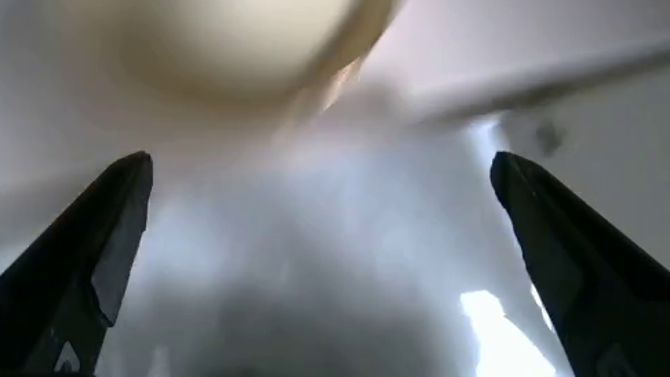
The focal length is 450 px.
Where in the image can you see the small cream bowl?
[251,10]

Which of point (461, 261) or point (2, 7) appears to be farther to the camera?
point (461, 261)

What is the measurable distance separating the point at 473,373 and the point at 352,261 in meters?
0.218

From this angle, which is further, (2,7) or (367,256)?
(367,256)

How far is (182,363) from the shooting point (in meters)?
0.651

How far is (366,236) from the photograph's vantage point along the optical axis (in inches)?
25.01

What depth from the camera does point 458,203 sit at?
2.063 feet

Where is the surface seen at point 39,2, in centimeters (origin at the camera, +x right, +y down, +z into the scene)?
(-15.0, -9.5, 21.3)

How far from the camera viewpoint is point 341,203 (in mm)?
634

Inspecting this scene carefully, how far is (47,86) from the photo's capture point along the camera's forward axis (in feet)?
0.706

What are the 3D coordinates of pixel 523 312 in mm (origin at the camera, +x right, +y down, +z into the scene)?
(246, 163, 628)

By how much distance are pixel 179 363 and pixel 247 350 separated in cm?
10.4

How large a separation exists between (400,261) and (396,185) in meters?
0.104

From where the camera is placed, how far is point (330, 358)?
2.108 ft

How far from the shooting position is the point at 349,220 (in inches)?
25.00

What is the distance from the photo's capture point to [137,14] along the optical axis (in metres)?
0.214

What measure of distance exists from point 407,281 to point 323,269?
0.379 feet

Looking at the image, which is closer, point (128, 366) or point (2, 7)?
point (2, 7)
